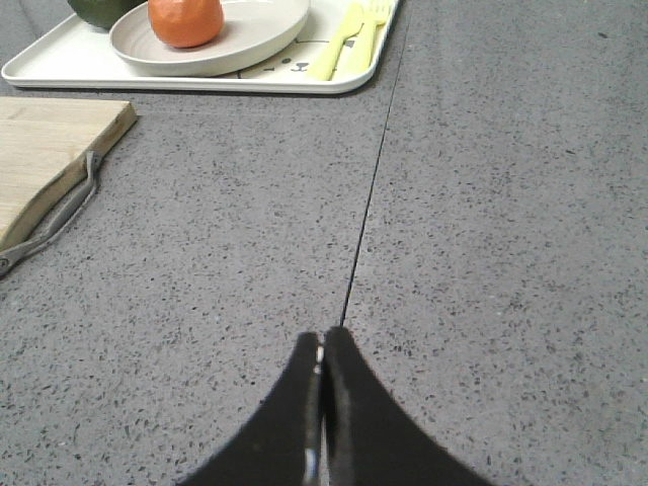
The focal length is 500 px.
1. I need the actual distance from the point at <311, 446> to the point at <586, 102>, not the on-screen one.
around 37.8 cm
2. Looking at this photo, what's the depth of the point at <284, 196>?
around 33.1 cm
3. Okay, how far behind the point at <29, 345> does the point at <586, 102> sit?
around 9.9 cm
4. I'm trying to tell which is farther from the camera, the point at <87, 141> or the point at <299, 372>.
the point at <87, 141>
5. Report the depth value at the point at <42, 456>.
around 22.5 cm
